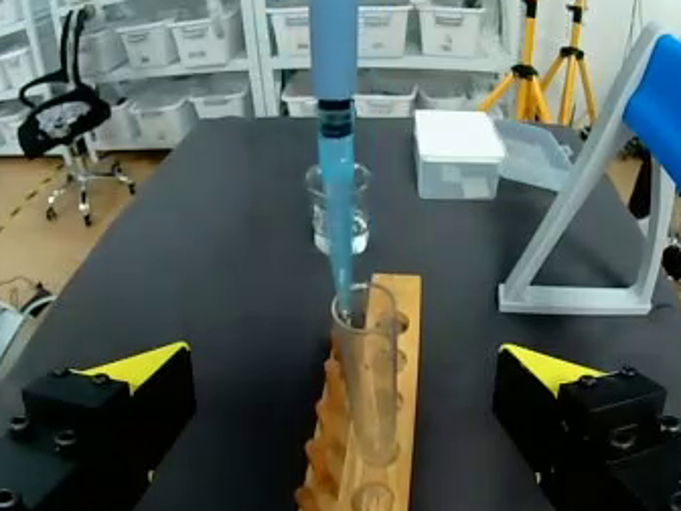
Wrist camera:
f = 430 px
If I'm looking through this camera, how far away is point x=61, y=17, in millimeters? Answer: about 1673 millimeters
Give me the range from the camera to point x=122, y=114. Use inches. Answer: about 79.4 inches
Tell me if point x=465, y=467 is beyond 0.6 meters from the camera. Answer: nope
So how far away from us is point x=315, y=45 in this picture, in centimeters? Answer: about 8.2 centimeters
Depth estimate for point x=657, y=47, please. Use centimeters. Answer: about 19.4 centimeters
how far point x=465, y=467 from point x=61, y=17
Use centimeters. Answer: about 253.8 centimeters
